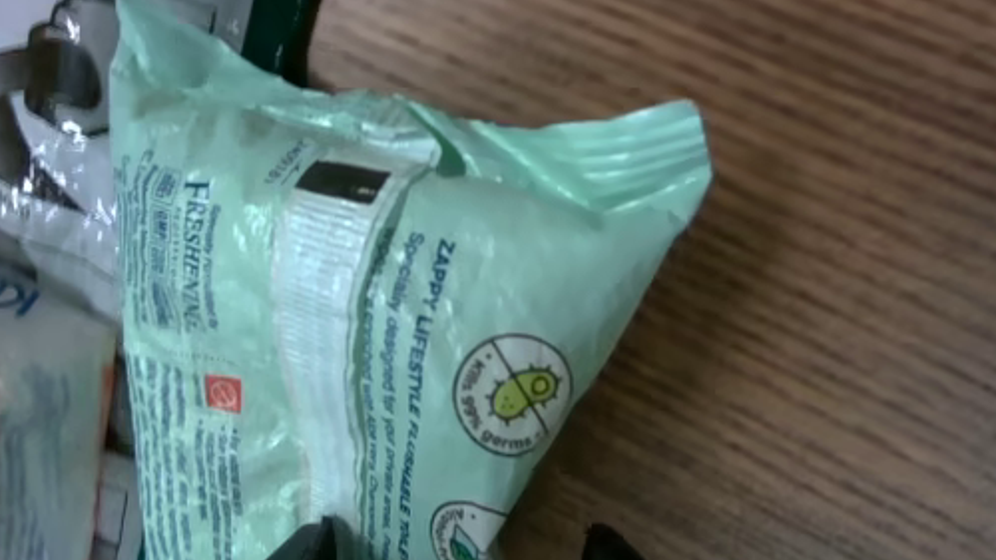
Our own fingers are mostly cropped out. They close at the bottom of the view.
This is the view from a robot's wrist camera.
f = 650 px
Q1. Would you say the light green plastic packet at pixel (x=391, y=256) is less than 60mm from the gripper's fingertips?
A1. Yes.

